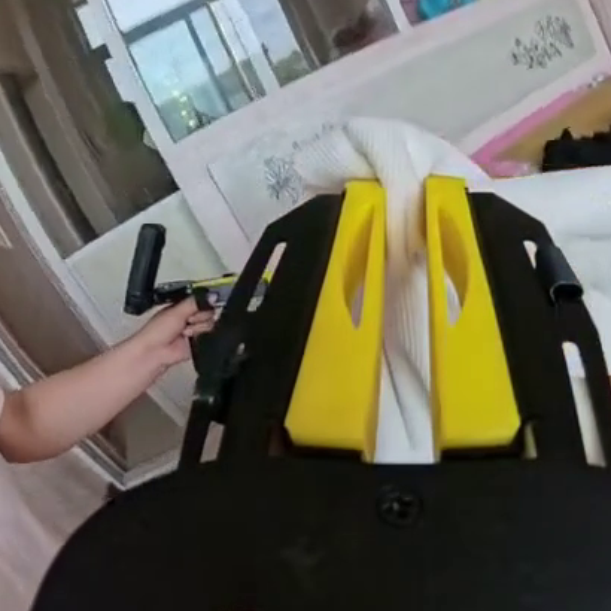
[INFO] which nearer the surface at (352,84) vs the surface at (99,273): the surface at (352,84)
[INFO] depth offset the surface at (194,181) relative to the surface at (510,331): 1043 mm
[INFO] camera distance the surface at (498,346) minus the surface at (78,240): -1254 mm
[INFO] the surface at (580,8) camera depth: 1076 mm
